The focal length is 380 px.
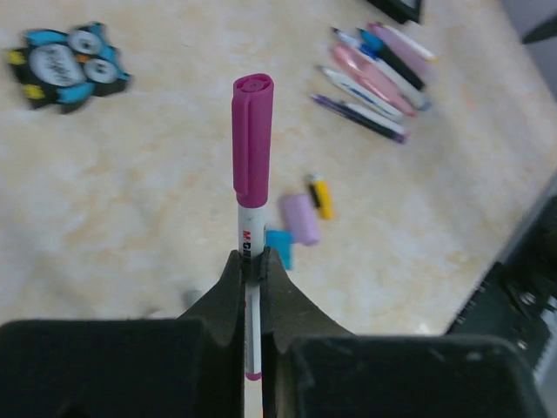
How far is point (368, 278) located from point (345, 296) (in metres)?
0.033

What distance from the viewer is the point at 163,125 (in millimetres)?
288

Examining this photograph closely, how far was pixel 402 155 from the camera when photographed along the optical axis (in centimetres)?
41.4

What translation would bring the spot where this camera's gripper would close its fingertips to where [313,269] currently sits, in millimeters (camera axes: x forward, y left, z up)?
(179, -39, -33)

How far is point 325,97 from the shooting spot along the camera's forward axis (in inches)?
14.51

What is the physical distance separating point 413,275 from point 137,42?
1.087 ft

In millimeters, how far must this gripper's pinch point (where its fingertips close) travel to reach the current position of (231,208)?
157

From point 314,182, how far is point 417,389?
0.307 meters

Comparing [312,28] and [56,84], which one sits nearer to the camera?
[56,84]

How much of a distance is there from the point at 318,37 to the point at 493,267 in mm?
327

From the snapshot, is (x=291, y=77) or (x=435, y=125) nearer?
(x=291, y=77)

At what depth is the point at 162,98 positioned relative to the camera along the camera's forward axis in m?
0.293

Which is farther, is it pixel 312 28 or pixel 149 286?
pixel 312 28

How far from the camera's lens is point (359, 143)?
388 millimetres

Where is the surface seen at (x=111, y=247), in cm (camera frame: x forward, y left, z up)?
(25.1, 11.5, -2.7)

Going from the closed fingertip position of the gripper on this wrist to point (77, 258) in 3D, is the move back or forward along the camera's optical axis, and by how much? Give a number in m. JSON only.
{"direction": "forward", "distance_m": 0.091}

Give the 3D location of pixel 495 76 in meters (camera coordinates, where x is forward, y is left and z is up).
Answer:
(0.548, -0.307, 0.188)

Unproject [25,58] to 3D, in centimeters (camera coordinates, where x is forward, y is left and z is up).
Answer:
(23.3, 16.4, 9.8)

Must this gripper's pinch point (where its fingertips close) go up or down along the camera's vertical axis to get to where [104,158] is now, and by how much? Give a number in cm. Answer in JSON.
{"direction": "up", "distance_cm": 5.6}

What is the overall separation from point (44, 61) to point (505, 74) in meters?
0.589

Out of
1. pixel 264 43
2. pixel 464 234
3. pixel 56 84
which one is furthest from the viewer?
pixel 464 234

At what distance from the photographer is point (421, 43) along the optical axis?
1.570ft

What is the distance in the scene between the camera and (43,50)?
0.240 m

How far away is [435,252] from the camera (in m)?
0.407

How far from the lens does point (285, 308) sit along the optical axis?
8.8cm

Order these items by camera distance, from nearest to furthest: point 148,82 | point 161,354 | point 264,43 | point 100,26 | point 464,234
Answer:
point 161,354, point 100,26, point 148,82, point 264,43, point 464,234

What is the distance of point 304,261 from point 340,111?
0.156m
